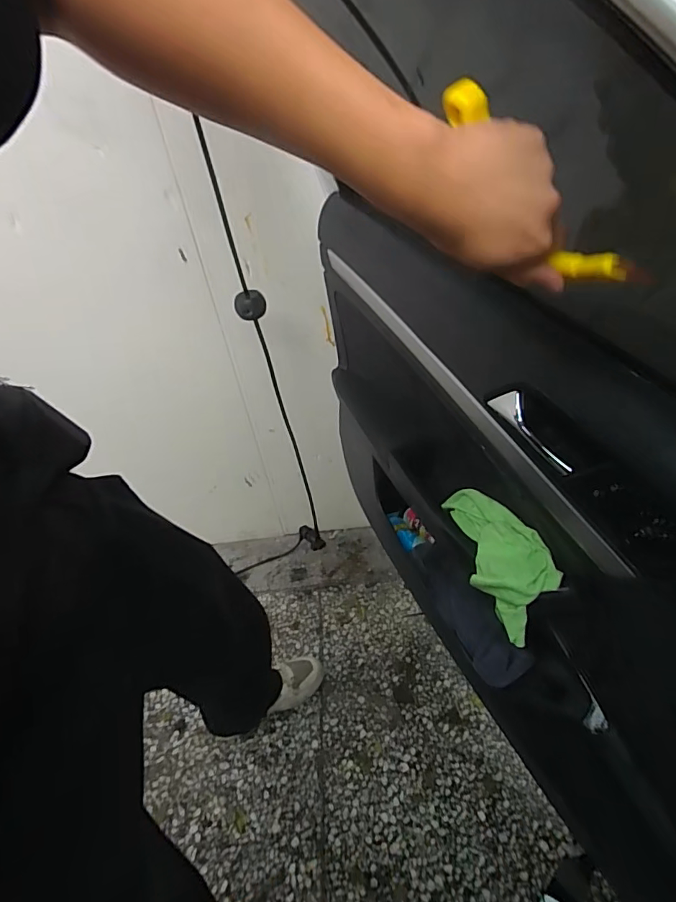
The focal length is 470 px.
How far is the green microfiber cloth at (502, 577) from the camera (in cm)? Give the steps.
Opposite edges: (442, 503), (526, 625)
Physical size ≈ 16.8 cm
Apparent size = √((526 − 442)² + (625 − 503)²) = 148 px
Depth = focal length × physical size ÷ apparent size = 470 × 16.8 ÷ 148 = 53.4 cm
